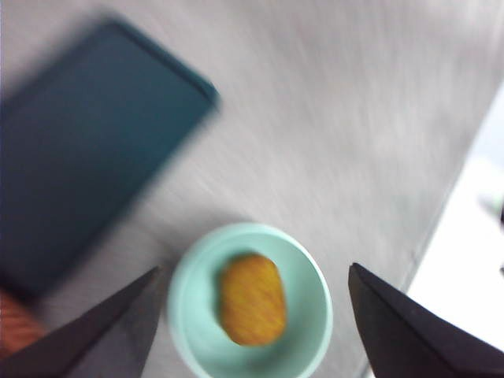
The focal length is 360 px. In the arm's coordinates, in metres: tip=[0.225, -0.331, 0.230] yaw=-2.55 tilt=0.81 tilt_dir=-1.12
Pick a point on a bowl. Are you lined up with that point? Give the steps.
Bowl: pixel (188, 307)
Where the gripper would land, going straight down: (227, 322)
Gap right in the image ≈ -0.031 m
Gap up in the image ≈ 0.013 m
Image right, in the arm's axes = (cos(yaw), sin(yaw)) = (cos(-2.55), sin(-2.55)) = (-0.830, -0.558)
Image up, in the arm's axes = (-sin(yaw), cos(yaw)) = (0.558, -0.830)
Move = gap right · image right + gap up · image up = -0.031 · (-0.830, -0.558) + 0.013 · (0.558, -0.830) = (0.033, 0.007) m
Target = tip + move = (0.225, -0.331) + (0.033, 0.007) = (0.258, -0.324) m
Length of the move = √(0.033² + 0.007²) = 0.034 m
Lined up (within 0.02 m)? 0.034 ≥ 0.02, so no
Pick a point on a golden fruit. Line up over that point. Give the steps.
Golden fruit: pixel (252, 299)
Where the gripper would land, going straight down: (227, 322)
Gap right in the image ≈ 0.019 m
Gap up in the image ≈ 0.016 m
Image right, in the arm's axes = (cos(yaw), sin(yaw)) = (cos(-2.55), sin(-2.55)) = (-0.830, -0.558)
Image up, in the arm's axes = (-sin(yaw), cos(yaw)) = (0.558, -0.830)
Move = gap right · image right + gap up · image up = 0.019 · (-0.830, -0.558) + 0.016 · (0.558, -0.830) = (-0.007, -0.024) m
Target = tip + move = (0.225, -0.331) + (-0.007, -0.024) = (0.218, -0.355) m
Length of the move = √((-0.007)² + (-0.024)²) = 0.025 m
Lined up before moving (within 0.02 m)? 0.025 ≥ 0.02, so no
